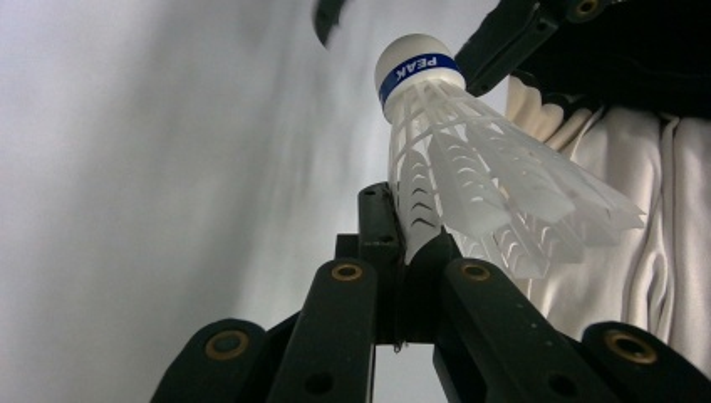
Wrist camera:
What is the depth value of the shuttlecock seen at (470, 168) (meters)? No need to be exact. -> 0.08 m
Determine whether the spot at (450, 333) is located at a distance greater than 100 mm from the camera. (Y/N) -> N
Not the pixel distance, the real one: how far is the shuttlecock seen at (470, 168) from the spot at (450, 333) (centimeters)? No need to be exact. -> 4 cm
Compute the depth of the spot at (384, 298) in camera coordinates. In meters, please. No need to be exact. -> 0.08 m
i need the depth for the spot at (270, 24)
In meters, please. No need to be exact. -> 0.19 m
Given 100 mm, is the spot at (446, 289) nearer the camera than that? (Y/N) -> Y
